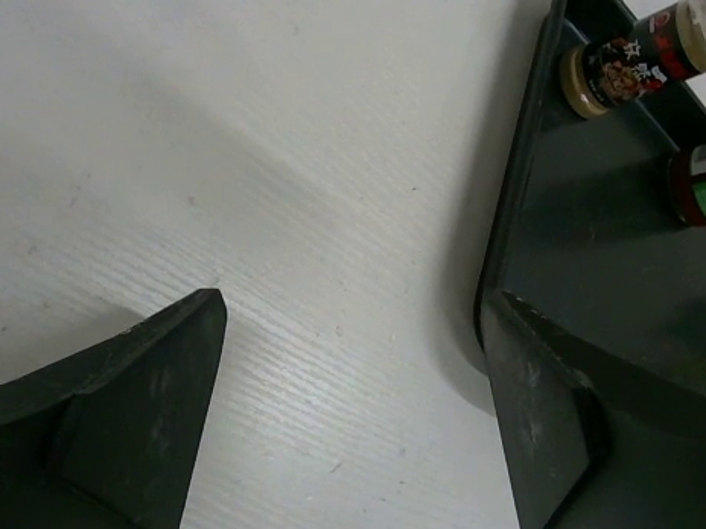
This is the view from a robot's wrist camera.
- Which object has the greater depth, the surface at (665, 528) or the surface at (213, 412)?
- The surface at (213, 412).
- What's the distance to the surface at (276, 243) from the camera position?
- 7.8 in.
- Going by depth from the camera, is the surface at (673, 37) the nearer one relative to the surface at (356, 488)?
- No.
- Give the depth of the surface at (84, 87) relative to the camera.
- 6.6 in.
